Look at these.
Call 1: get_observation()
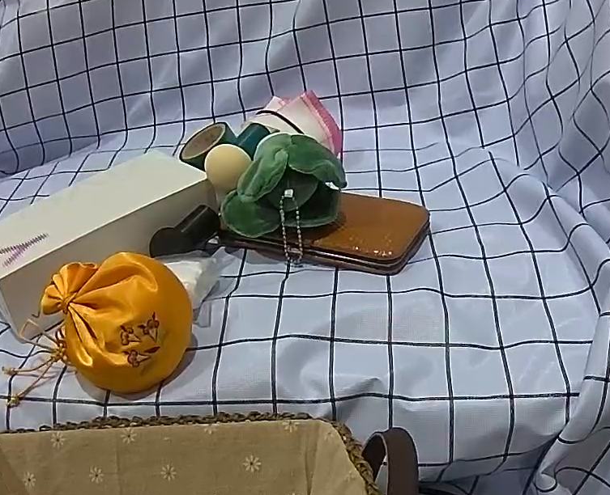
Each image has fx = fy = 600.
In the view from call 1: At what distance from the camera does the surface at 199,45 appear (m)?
It's 0.632 m away.
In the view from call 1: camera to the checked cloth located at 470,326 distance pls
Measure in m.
0.366 m or so.
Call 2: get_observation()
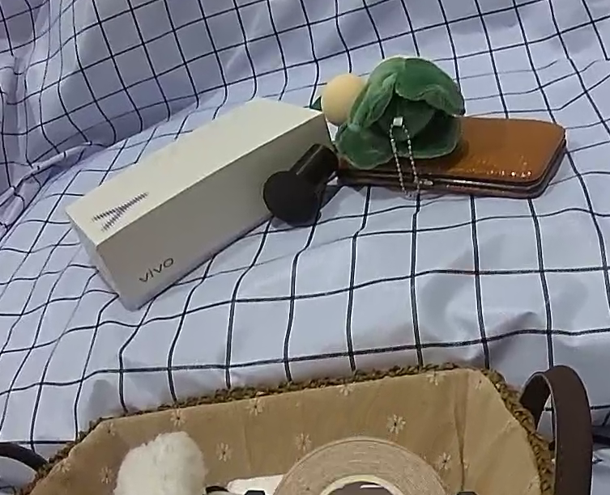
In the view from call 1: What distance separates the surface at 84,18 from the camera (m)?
About 0.592 m from the camera.
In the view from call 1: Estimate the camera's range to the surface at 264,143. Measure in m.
That's 0.433 m.
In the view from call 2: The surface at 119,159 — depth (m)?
I'd say 0.611 m.
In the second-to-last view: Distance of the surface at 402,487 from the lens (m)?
I'd say 0.225 m.
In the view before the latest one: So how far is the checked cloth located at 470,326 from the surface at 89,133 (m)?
Just about 0.495 m.
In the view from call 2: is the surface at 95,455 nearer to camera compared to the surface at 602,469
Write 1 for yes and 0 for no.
0
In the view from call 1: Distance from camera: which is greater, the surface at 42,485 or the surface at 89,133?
It would be the surface at 89,133.
